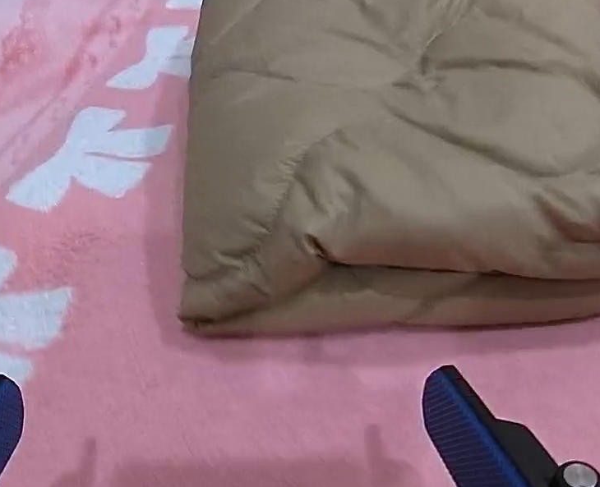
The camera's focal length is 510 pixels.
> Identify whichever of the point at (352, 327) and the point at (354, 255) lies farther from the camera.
the point at (352, 327)
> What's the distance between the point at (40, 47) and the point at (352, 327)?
38.9 centimeters
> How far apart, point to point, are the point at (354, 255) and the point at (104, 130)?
24.2 centimeters
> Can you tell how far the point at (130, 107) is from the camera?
35.8 centimeters
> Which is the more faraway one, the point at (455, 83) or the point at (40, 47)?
the point at (40, 47)
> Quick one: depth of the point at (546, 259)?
16.5 centimeters
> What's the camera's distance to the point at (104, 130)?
33.6 centimeters
